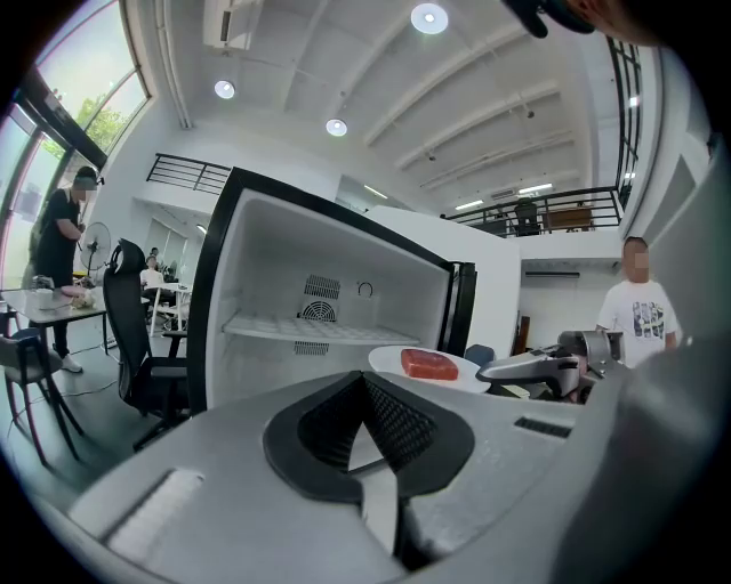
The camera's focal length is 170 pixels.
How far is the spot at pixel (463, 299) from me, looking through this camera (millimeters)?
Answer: In camera coordinates, the spot at pixel (463, 299) has a depth of 313 mm.
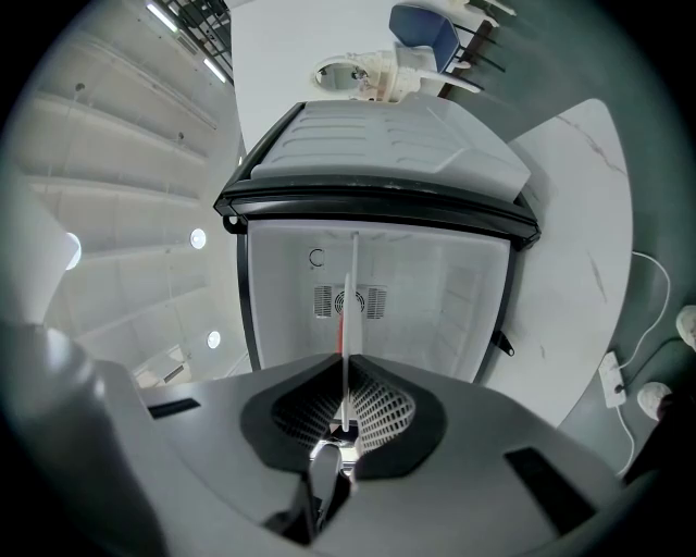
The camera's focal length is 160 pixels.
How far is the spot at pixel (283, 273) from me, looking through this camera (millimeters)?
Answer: In camera coordinates, the spot at pixel (283, 273) has a depth of 327 mm.
